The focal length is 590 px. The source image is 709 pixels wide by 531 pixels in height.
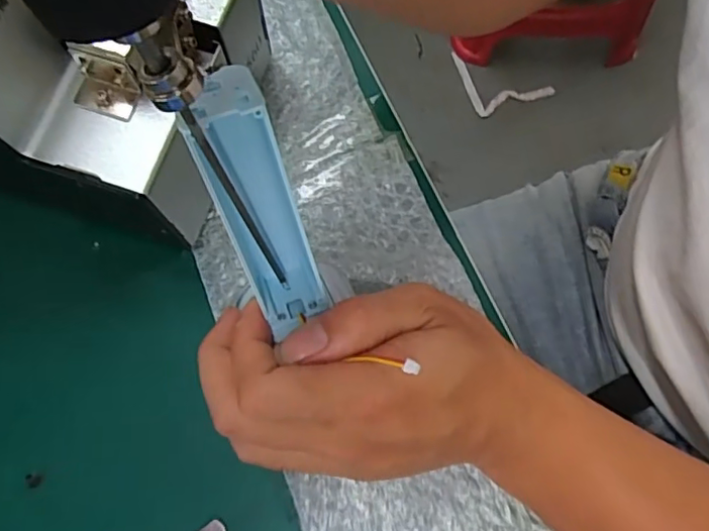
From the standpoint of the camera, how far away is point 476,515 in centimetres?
27.6

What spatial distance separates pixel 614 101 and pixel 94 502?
1.16 meters

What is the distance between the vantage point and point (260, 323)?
0.736 ft

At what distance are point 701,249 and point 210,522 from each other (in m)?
0.28

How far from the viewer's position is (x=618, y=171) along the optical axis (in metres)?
0.47

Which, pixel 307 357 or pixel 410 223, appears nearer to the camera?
pixel 307 357

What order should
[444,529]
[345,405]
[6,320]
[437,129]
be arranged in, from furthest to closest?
[437,129] > [6,320] > [444,529] > [345,405]

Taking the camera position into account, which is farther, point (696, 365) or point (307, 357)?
point (696, 365)

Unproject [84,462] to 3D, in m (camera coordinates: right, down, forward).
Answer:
(-0.131, 0.096, 0.288)

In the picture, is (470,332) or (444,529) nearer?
(470,332)

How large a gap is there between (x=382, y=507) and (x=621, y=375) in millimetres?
208

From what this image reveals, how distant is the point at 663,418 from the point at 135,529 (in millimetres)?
316

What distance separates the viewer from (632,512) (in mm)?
232

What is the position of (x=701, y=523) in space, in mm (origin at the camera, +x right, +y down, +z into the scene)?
(135, 101, 231)

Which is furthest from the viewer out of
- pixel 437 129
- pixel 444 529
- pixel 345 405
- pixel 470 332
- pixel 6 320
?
pixel 437 129

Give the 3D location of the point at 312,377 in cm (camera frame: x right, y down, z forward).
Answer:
(-1.5, 3.9, 20.6)

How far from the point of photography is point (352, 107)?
1.102ft

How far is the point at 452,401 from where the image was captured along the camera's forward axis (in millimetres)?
221

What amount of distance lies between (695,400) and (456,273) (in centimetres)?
15.6

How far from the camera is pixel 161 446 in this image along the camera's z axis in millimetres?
289

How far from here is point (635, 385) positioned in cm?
38.8

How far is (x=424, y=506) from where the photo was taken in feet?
0.90

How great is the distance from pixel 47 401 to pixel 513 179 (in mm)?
1018
